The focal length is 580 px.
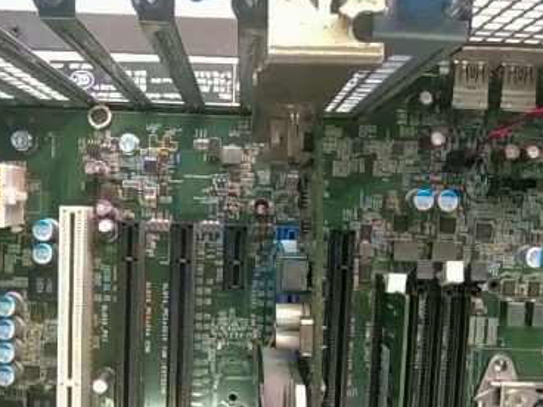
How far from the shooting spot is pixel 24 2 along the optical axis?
121mm

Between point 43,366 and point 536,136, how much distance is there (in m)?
0.215

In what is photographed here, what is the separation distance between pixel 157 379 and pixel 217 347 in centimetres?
2.7

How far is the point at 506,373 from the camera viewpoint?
0.232 meters

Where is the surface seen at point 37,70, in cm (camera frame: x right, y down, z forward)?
(-6.8, -3.9, 16.9)

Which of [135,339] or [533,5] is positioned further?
[135,339]

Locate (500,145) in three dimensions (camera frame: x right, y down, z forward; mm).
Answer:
(89, -22, 232)

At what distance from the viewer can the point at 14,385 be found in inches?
8.70

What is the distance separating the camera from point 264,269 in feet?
0.748

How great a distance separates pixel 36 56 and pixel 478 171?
166 millimetres

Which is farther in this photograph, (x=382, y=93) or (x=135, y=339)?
(x=135, y=339)

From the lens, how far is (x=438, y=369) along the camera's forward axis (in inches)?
9.05

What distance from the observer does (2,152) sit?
224 mm

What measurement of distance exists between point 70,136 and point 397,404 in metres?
0.167

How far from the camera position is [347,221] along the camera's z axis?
231 mm

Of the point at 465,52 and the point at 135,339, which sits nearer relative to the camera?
the point at 465,52

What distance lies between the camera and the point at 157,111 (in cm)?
22.7
